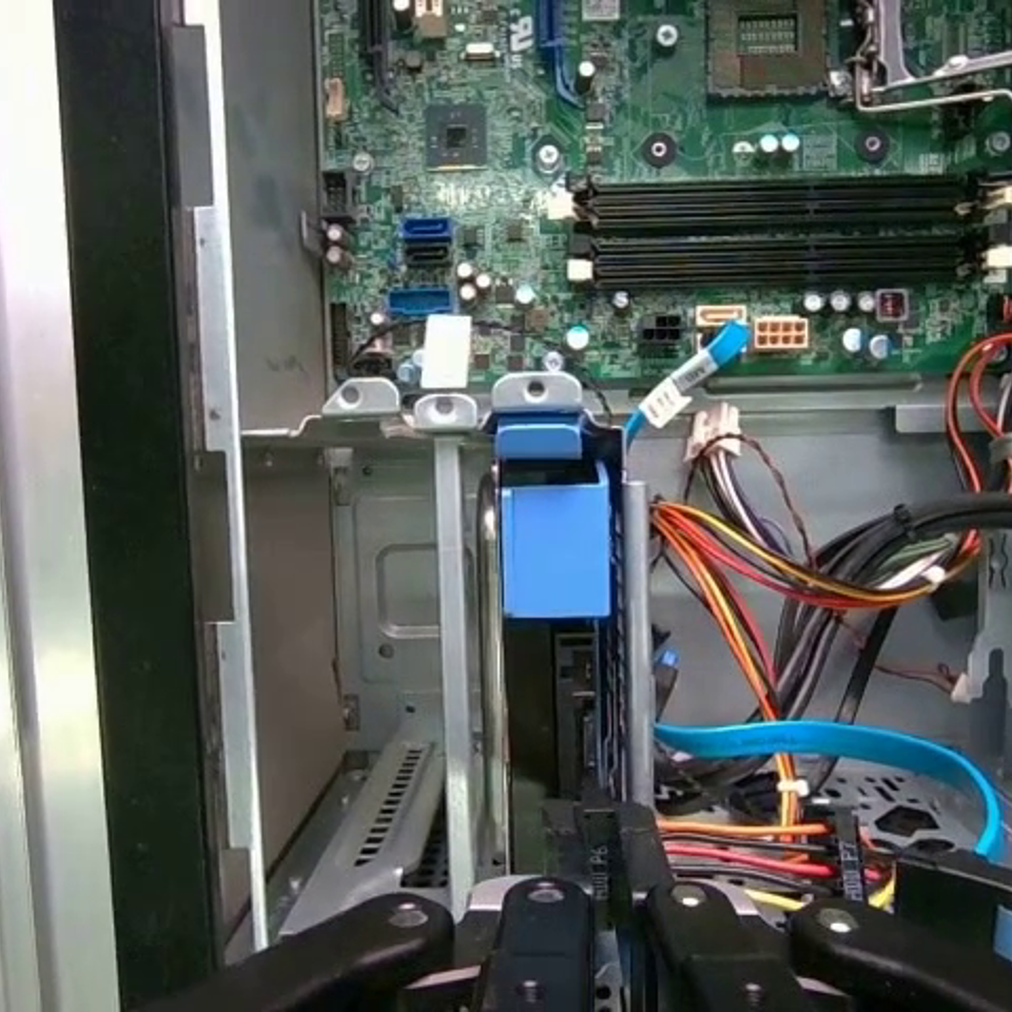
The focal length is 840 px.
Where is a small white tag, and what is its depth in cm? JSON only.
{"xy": [443, 332], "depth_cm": 24.6}
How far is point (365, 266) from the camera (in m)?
0.30
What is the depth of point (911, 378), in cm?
30.3
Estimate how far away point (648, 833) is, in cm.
13.6
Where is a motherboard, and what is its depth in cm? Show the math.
Position in the image: (604, 180)
Edges: (323, 193), (1002, 193)
Size in the image = 1002 − 323 = 679 px
Real size ≈ 23.2 cm
Depth = focal length × real size / size in the image = 840 × 23.2 / 679 = 28.7 cm
